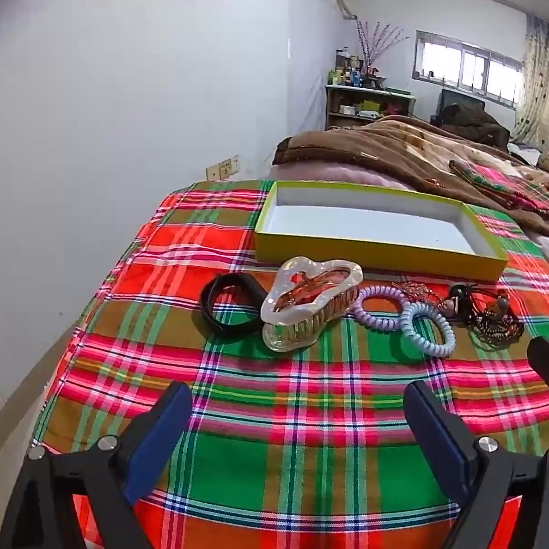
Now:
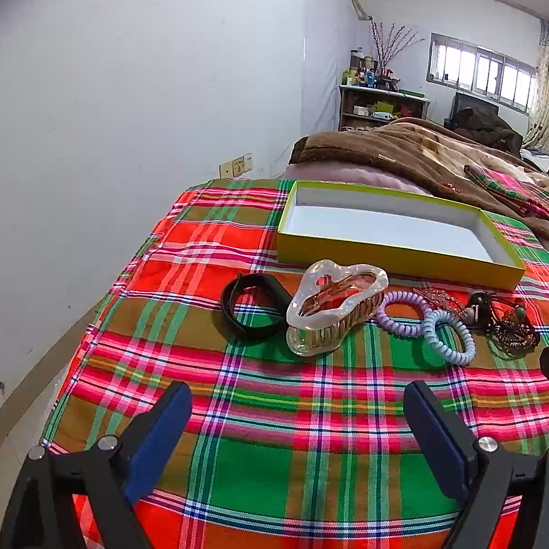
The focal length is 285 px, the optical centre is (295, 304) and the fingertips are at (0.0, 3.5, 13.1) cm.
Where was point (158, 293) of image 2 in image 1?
[141, 295]
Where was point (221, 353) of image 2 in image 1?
[200, 351]
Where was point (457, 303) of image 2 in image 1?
[436, 295]
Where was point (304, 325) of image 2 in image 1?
[277, 321]
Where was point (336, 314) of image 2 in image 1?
[308, 309]
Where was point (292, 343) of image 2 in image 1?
[268, 339]
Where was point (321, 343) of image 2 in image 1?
[296, 339]
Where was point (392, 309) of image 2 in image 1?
[370, 304]
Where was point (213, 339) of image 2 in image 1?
[193, 338]
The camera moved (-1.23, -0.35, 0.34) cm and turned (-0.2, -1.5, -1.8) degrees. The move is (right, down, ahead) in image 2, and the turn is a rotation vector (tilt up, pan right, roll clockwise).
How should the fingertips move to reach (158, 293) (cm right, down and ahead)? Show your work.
Same point in image 1: (141, 295)
Lens distortion: too large to triangulate
Depth by eye ≈ 24.0 cm
Right of the camera ≈ -12.6 cm
Down from the camera ≈ -1.1 cm
Offset = (right, down, depth) − fingertips = (-12.6, -1.1, 24.0) − (0.0, 3.5, 13.1) = (-12.6, -4.6, 10.9) cm
Would the fingertips close on that exact spot? no
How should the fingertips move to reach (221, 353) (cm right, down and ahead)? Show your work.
Same point in image 1: (200, 351)
Lens distortion: too large to triangulate
Depth by eye ≈ 20.0 cm
Right of the camera ≈ -5.4 cm
Down from the camera ≈ 3.5 cm
Offset = (right, down, depth) − fingertips = (-5.4, 3.5, 20.0) − (0.0, 3.5, 13.1) = (-5.4, 0.0, 6.9) cm
Would the fingertips close on that exact spot? no
